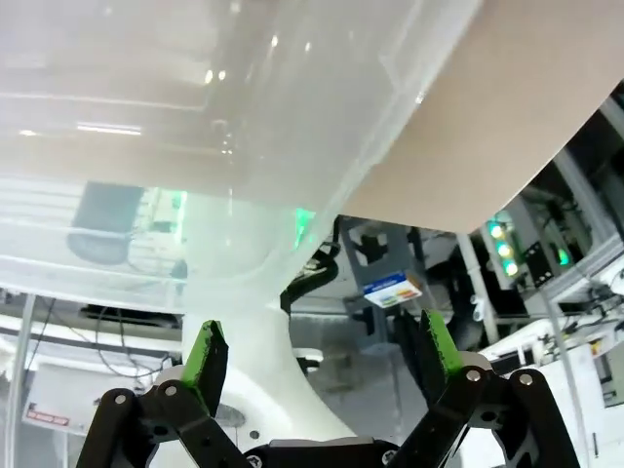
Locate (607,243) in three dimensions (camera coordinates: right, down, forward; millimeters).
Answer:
(886, 6, 796)

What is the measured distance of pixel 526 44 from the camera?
0.15 metres

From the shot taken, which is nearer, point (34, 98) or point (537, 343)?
point (34, 98)

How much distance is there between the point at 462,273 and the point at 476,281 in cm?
78.0

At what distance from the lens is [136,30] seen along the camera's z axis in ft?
0.44

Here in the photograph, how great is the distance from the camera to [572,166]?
101.7cm

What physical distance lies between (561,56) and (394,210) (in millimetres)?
172

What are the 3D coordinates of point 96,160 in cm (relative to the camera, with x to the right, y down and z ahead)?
(-14.3, -5.4, 20.0)

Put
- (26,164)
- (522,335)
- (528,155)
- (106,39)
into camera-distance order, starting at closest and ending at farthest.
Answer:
1. (106,39)
2. (26,164)
3. (528,155)
4. (522,335)

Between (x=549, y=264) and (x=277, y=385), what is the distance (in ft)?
3.60

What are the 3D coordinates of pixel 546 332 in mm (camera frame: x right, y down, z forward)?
(827, 324, 1032)

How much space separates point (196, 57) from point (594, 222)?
122.8 cm

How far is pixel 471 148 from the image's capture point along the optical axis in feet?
0.73

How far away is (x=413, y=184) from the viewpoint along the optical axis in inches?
9.92

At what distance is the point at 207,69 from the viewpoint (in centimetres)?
16.1

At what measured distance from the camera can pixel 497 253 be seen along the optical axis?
167.9 cm

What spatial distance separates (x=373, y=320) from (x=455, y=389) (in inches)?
94.60

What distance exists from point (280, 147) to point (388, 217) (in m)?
0.12

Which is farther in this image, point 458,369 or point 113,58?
point 113,58

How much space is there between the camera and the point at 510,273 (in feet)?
5.25

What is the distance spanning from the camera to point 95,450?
0.224ft

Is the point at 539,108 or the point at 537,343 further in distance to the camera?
the point at 537,343

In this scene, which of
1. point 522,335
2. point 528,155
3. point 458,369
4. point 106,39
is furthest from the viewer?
point 522,335
